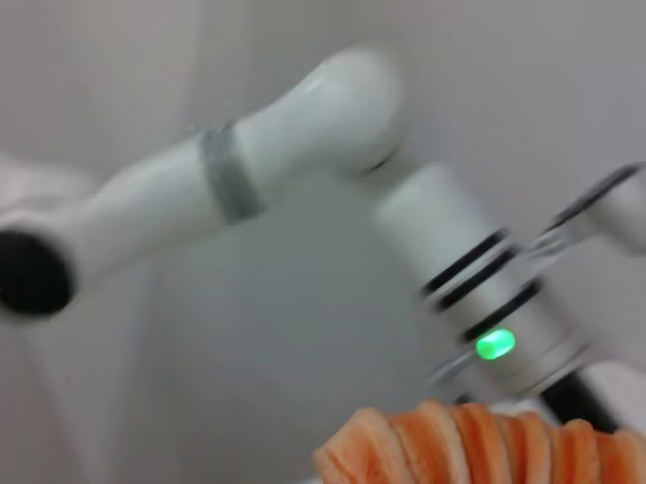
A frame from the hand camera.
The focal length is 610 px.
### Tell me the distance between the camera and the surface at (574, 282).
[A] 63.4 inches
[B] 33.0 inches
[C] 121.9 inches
[B]

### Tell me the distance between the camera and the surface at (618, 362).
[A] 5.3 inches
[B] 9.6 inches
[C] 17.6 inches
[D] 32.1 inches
[D]

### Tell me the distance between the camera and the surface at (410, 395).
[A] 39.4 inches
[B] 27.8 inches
[A]

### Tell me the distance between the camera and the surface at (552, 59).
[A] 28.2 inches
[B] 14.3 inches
[A]

